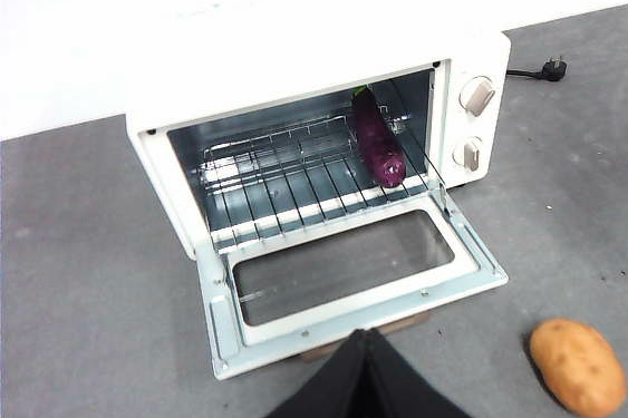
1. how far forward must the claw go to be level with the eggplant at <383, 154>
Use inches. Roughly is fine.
17
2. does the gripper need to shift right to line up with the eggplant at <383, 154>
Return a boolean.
true
